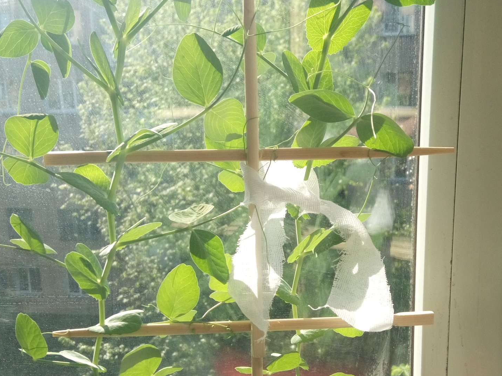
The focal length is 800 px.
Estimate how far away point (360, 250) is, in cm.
36.3
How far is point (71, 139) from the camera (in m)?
0.466
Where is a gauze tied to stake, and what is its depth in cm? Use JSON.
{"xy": [351, 269], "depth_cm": 36.3}
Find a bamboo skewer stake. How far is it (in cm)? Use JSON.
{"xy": [256, 226], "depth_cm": 35.9}
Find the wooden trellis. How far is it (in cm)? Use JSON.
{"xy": [249, 159], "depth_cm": 35.7}
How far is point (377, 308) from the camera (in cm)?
35.4
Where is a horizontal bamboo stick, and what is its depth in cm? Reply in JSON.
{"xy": [239, 155], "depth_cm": 35.8}
